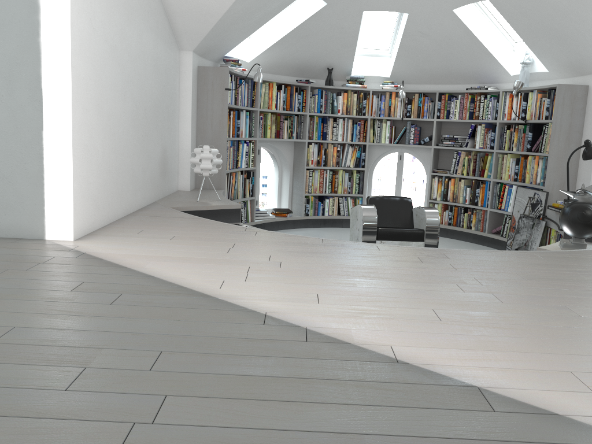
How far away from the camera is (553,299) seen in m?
2.34

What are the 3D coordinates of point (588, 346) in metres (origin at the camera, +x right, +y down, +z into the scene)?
(1.03, 0.49, 1.81)

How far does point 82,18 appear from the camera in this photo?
9.76 feet

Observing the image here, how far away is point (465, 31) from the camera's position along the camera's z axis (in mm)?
6354

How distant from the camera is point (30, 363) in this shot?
1475 mm

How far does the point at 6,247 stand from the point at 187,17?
290 cm

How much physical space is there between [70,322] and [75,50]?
5.80 ft

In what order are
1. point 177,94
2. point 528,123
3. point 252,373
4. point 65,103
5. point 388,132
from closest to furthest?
point 252,373 → point 65,103 → point 177,94 → point 528,123 → point 388,132

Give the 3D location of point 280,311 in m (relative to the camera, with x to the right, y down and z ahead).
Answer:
(-0.06, 0.41, 2.00)

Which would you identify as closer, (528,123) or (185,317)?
(185,317)

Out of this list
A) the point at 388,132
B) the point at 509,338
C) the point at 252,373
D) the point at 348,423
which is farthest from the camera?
the point at 388,132

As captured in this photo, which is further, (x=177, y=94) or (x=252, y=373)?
(x=177, y=94)

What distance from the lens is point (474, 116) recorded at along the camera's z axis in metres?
6.93

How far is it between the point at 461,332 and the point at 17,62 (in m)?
2.69

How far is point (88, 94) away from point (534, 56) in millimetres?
5440

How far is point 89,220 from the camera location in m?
3.23

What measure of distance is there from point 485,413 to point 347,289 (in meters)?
1.04

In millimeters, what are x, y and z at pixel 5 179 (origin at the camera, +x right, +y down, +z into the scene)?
(-1674, -156, 2953)

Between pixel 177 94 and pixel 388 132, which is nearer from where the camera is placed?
pixel 177 94

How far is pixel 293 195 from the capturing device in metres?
7.63

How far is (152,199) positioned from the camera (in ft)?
15.1

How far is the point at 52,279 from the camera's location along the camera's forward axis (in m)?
2.26

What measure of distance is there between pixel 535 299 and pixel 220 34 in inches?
166
